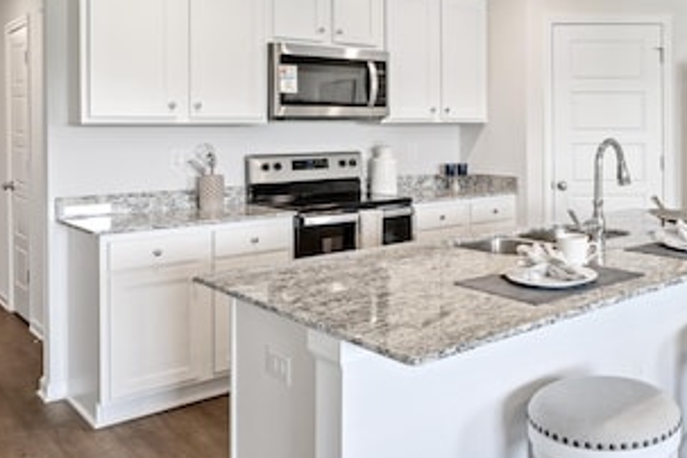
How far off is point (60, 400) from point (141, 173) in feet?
3.89

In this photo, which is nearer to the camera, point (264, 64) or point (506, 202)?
point (264, 64)

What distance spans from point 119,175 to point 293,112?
0.95m

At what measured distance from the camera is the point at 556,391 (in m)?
1.96

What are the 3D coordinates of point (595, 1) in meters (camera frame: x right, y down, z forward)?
(1.64, -1.48, 4.76)

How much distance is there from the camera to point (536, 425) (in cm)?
185

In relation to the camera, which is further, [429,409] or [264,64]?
[264,64]

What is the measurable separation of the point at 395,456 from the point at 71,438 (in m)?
2.11

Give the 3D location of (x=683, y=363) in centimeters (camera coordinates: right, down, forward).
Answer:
(125, 50, 268)

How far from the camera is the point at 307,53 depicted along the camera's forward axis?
4308 millimetres

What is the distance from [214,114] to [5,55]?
240 cm

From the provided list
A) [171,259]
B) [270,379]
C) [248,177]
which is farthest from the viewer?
[248,177]

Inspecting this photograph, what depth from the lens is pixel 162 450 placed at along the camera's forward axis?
331 cm

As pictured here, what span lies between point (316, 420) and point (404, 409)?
0.21m

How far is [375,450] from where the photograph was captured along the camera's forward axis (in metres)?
1.78

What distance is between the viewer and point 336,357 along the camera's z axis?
1697mm

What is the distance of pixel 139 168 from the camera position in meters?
4.21

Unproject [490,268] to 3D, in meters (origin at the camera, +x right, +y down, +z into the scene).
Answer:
(0.46, 0.12, 2.32)

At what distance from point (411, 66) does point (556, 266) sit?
2933 mm

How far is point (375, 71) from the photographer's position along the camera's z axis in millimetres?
4594

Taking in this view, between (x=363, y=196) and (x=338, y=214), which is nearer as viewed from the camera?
(x=338, y=214)

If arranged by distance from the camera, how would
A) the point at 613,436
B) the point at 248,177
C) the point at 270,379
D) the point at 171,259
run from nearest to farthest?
the point at 613,436 → the point at 270,379 → the point at 171,259 → the point at 248,177

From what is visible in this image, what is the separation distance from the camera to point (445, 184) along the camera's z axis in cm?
533
